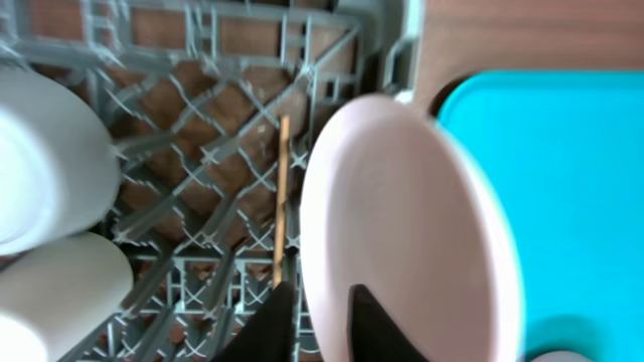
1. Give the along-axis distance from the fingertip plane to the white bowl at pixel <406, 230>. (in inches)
2.9 inches.
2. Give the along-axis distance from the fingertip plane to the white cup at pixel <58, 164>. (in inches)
3.9 inches.
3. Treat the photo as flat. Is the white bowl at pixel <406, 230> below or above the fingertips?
Above.
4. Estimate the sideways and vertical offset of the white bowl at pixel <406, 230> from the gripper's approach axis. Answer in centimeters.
Right: 4.4 centimeters, down: 2.7 centimeters.
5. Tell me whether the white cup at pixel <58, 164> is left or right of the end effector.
Left.
